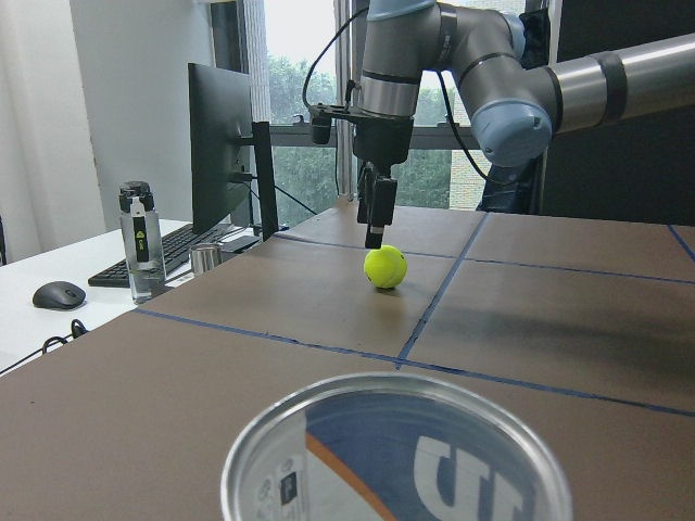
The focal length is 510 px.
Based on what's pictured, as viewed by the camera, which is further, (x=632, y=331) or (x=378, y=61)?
(x=632, y=331)

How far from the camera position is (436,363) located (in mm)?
574

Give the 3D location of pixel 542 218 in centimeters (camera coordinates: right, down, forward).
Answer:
(46.5, -10.7, 121.1)

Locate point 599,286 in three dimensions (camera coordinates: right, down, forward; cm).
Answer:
(39.3, 3.5, 78.9)

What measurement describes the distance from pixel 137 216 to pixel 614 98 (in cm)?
79.4

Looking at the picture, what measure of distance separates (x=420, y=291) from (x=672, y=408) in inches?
14.63

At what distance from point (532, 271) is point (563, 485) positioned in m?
0.516

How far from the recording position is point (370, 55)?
0.572 metres

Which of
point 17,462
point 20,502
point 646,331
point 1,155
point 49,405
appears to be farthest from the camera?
point 1,155

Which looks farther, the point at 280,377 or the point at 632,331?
the point at 632,331

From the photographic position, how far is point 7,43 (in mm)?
2099

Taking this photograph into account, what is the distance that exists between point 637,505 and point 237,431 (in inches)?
13.04

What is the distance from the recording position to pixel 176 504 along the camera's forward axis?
1.253 ft

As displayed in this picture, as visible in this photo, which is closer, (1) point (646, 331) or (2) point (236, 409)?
(2) point (236, 409)

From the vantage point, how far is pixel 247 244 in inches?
51.62

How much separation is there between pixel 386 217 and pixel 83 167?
198.3cm

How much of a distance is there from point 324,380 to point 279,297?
25.0 cm

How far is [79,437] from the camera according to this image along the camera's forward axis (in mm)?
457

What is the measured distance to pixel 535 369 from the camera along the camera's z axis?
0.558 m

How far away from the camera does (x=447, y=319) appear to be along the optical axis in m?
0.682

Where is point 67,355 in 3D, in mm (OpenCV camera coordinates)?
(-335, 110, 603)

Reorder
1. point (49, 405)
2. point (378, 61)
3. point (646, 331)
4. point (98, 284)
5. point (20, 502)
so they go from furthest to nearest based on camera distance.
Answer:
point (98, 284), point (646, 331), point (378, 61), point (49, 405), point (20, 502)

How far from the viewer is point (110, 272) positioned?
1144 mm
